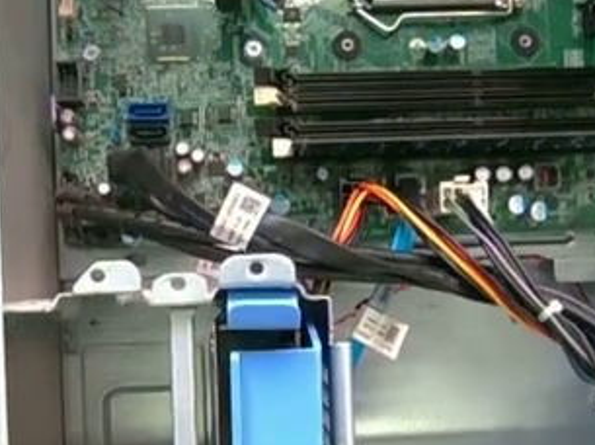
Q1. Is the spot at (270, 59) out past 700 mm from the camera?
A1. no

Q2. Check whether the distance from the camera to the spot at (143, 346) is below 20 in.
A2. yes

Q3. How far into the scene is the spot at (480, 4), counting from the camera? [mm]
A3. ~330 mm

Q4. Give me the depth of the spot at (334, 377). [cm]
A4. ~18.6 cm

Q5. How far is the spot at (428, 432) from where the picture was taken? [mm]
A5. ~334 mm

